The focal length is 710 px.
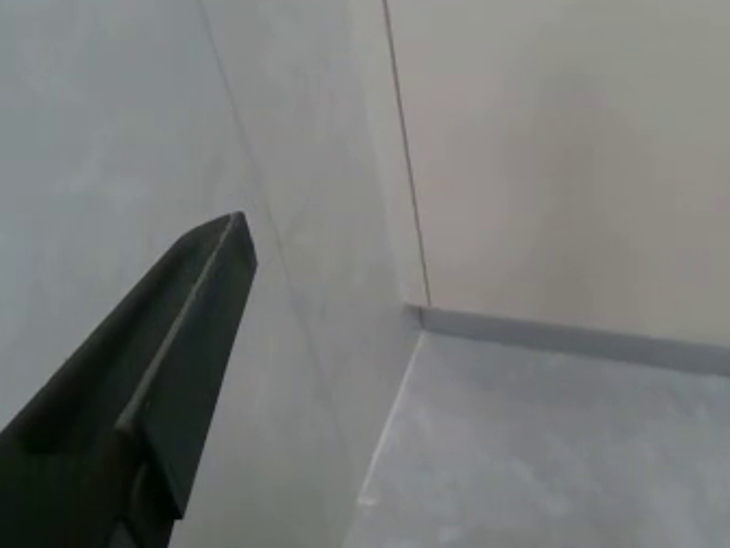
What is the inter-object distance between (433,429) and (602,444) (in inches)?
8.13

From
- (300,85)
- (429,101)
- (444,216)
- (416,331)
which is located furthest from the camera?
(416,331)

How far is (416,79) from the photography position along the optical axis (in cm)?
65.9

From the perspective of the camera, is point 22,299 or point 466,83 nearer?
point 22,299

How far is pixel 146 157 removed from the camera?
0.426 meters

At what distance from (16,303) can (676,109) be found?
0.521 metres

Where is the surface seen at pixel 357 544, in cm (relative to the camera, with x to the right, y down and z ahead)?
(-0.6, 30.1, 80.5)

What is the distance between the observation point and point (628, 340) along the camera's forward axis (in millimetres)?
861

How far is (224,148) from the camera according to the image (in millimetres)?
497

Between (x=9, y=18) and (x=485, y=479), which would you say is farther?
(x=485, y=479)

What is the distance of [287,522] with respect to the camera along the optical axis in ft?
2.212

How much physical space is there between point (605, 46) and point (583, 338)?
1.416 feet

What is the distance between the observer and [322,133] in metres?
0.618

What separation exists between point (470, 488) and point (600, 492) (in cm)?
15.0

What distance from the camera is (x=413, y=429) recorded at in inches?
34.76

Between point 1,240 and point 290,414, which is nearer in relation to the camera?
point 1,240

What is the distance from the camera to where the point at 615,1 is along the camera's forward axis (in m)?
0.552

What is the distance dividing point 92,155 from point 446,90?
36.0cm

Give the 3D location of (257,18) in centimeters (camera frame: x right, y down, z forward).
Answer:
(-7.3, -17.7, 50.8)

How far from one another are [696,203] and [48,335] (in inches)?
21.96

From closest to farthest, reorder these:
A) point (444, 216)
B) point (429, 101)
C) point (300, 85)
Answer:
point (300, 85) → point (429, 101) → point (444, 216)

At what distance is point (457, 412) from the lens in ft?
2.923

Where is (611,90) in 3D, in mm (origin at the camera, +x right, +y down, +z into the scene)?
(217, -162, 605)
